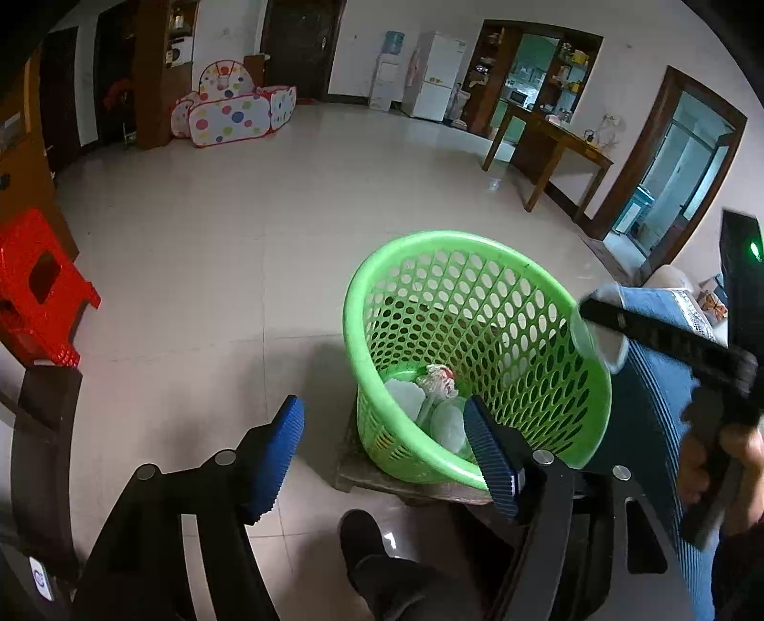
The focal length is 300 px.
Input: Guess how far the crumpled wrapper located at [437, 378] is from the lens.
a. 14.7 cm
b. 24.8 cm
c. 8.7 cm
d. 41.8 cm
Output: d.
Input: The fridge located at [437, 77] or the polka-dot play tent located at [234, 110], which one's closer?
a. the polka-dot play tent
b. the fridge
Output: a.
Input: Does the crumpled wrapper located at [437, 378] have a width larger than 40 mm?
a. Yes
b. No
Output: a.
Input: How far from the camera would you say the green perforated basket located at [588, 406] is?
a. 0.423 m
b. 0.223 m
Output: b.
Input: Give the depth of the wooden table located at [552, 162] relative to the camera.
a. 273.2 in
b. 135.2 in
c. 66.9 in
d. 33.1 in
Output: c.
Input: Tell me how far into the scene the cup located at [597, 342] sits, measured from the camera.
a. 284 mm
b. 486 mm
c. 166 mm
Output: c.
